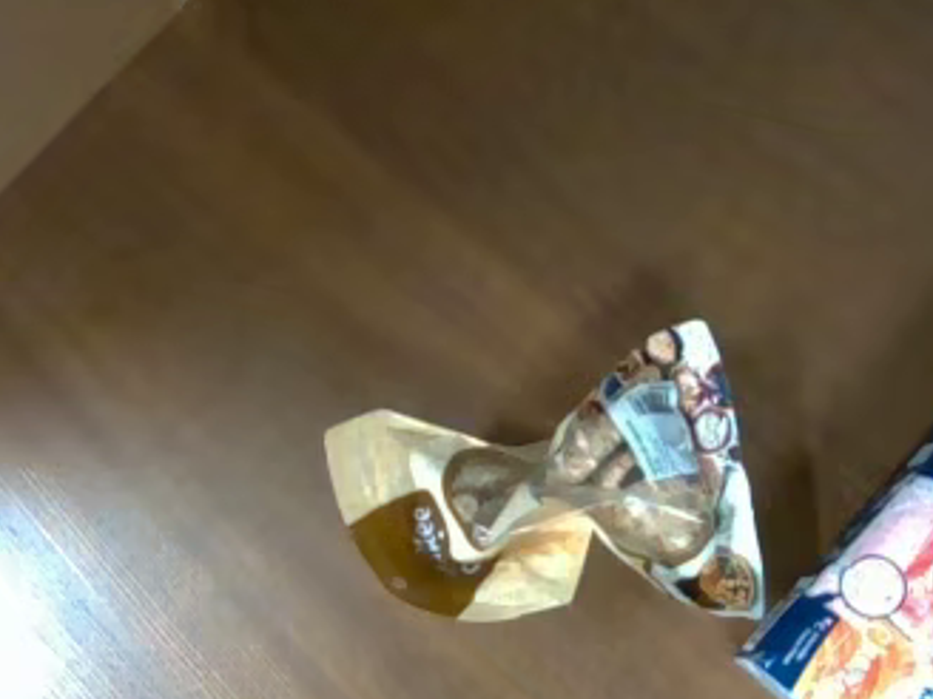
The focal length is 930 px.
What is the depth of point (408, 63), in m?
0.554
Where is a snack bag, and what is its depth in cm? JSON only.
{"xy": [479, 515], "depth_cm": 44.3}
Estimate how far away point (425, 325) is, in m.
0.517
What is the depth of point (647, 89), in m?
0.530
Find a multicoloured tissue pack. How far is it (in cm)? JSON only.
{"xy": [888, 626], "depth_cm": 39.7}
